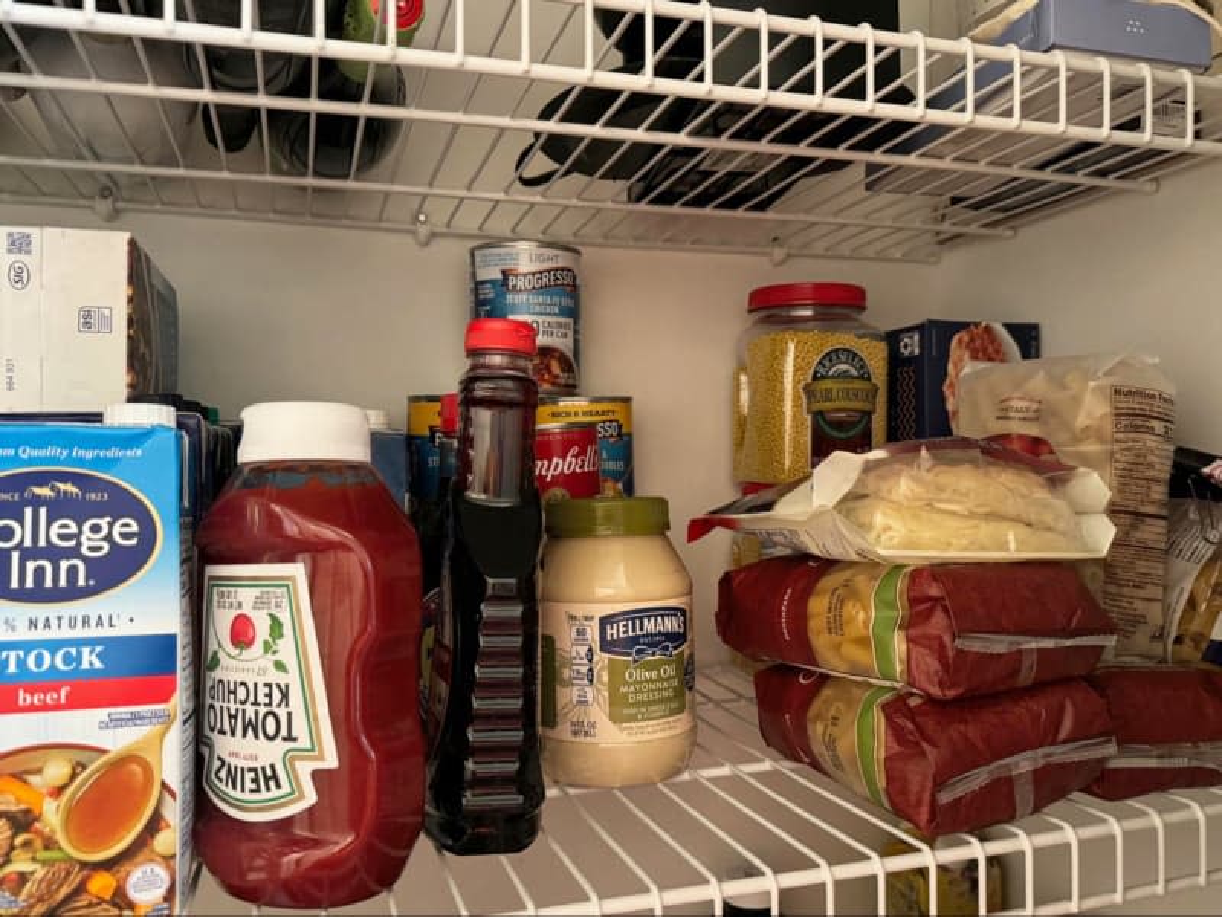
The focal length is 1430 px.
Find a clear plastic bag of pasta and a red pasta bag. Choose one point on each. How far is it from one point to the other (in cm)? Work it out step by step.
Clear plastic bag of pasta: at (929, 506), depth: about 82.1 cm
Red pasta bag: at (915, 621), depth: about 78.1 cm
Offset across the image: about 6.3 cm
Depth offset = 82.1 - 78.1 = 4.0 cm
Straight-line distance = sqrt(offset across the image^2 + depth offset^2) = sqrt(6.3^2 + 4.0^2) = 7.5 cm
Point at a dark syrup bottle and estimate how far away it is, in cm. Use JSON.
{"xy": [489, 612], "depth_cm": 76.9}
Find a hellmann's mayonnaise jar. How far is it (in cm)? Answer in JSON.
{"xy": [616, 644], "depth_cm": 81.5}
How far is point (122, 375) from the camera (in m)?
0.780
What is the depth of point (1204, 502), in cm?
92.2
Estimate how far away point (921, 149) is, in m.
0.930
